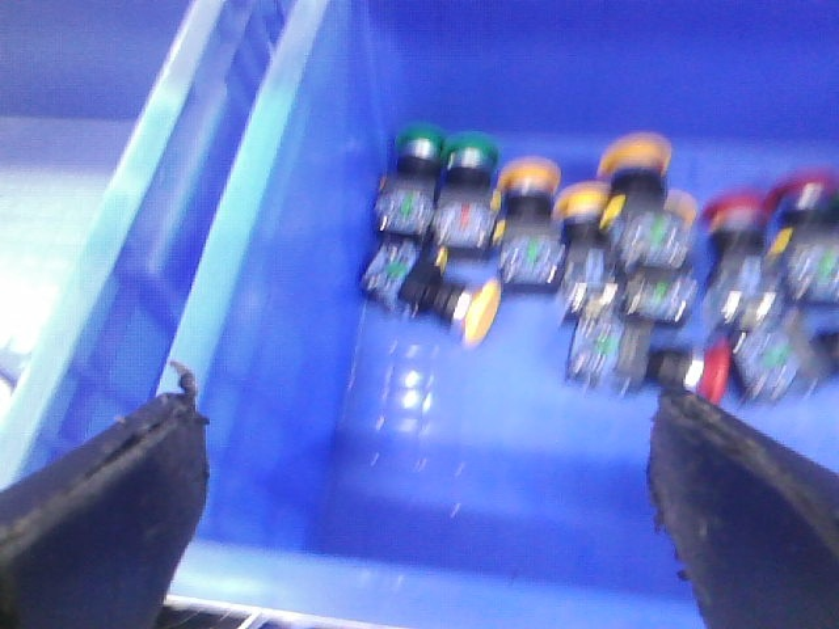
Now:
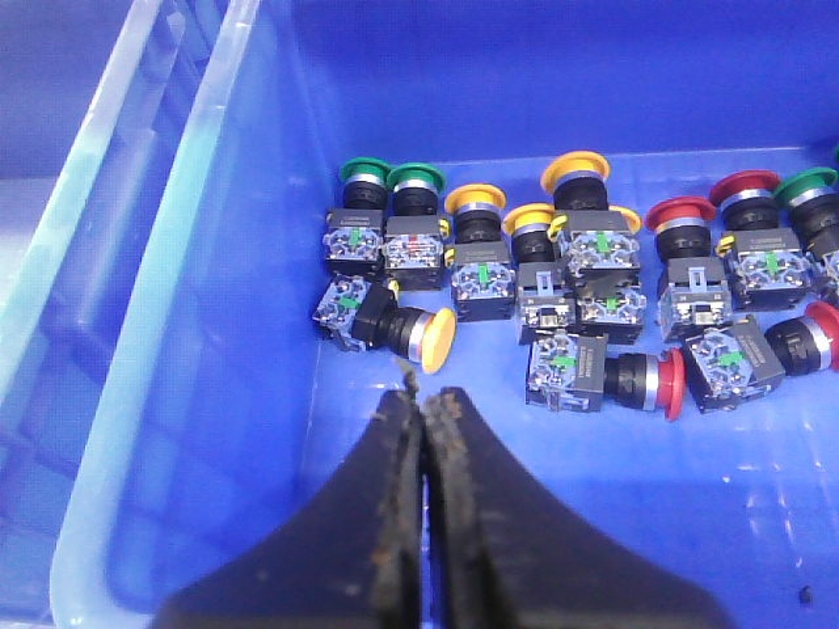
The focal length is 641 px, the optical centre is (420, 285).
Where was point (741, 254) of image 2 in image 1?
[798, 248]
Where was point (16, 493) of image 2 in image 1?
[86, 423]
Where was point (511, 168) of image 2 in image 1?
[568, 145]
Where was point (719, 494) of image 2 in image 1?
hidden
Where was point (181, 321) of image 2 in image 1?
[248, 275]
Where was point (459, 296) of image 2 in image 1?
[506, 271]
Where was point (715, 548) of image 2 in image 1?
hidden
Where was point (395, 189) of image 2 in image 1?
[449, 161]
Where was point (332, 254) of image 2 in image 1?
[384, 222]
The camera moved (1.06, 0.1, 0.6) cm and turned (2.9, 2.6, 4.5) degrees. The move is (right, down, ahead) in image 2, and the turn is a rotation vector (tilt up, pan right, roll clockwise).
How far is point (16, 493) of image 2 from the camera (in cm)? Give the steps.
Same point in image 1: (86, 423)
Lens distortion: small
Corrected for the turn = (86, 423) rotated by (-2.9, -2.6, -4.5) degrees = (57, 489)
Parallax in x = 57 - 16 = 41 px
Pixels from centre = 57 - 420 = -363 px
Depth = (focal length × move right - pixels from centre × move ahead) / parallax = (641 × 1.06 - (-363) × 0.6) / 41 = (679.46 - (-217.8)) / 41 = 897.26 / 41 = 21.9 cm
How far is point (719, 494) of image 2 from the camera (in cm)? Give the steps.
Same point in image 1: hidden, so can't triangulate
Depth ≈ 31.8 cm
